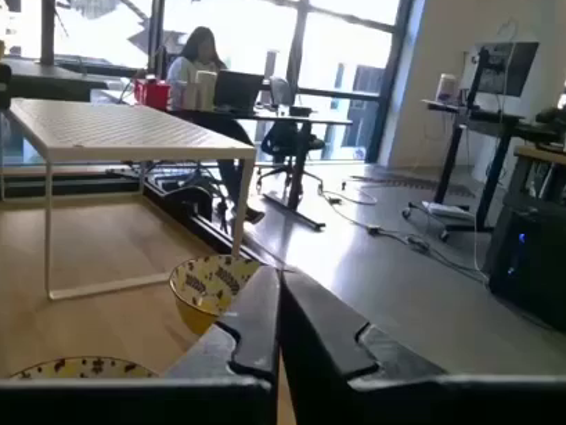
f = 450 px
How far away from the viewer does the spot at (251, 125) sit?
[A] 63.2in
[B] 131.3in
[B]

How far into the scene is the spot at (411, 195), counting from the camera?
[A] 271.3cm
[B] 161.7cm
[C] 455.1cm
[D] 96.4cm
[C]

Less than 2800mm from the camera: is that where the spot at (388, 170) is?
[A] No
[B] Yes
[A]

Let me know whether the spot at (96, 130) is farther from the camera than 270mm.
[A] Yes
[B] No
[A]

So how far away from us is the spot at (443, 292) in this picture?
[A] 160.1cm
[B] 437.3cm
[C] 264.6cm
[C]

